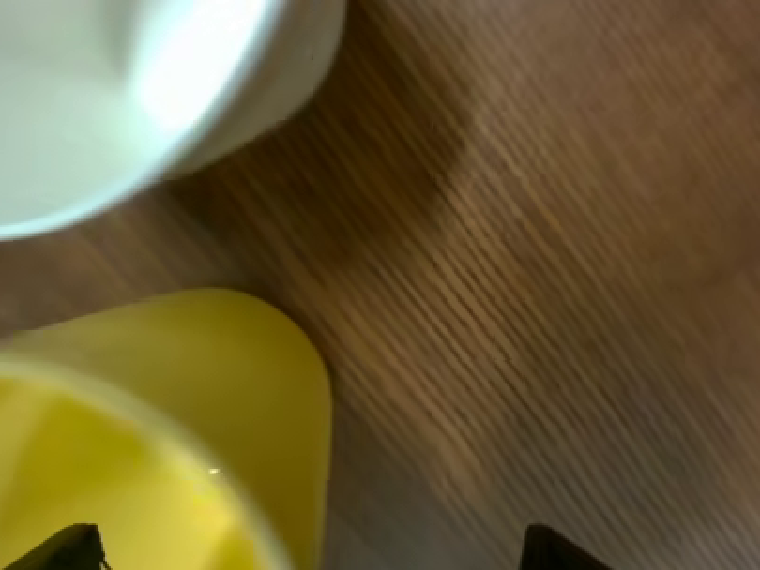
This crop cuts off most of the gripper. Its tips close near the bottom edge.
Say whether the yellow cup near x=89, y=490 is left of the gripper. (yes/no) yes
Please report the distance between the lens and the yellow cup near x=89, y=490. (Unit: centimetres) 14.3cm
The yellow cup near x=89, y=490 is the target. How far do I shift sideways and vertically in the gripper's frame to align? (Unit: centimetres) 5.2cm left and 2.3cm down
